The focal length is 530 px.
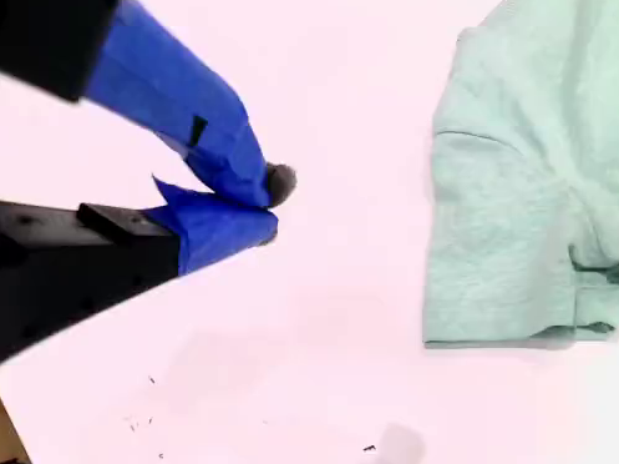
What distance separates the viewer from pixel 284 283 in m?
0.235

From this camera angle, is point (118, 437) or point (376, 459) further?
point (118, 437)

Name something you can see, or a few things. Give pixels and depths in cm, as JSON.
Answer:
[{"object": "sleeve", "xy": [501, 245], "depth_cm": 17.7}]

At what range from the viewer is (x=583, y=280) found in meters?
0.163

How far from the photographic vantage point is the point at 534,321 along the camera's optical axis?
0.540 ft

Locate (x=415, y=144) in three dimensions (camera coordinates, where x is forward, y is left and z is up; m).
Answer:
(0.218, -0.043, 0.040)

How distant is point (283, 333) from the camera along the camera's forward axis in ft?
0.742

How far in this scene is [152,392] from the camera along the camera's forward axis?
260mm

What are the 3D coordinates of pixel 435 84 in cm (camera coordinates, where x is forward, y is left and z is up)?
(22.2, -5.2, 6.7)

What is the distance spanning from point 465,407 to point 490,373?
1.4 centimetres

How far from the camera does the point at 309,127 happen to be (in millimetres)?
259

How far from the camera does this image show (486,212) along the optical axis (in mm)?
182

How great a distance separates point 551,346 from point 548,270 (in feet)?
0.083

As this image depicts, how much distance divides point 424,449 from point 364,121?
14.7 cm

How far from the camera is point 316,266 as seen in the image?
228mm

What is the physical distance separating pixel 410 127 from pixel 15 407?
0.886 ft

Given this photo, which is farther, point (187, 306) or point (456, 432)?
point (187, 306)
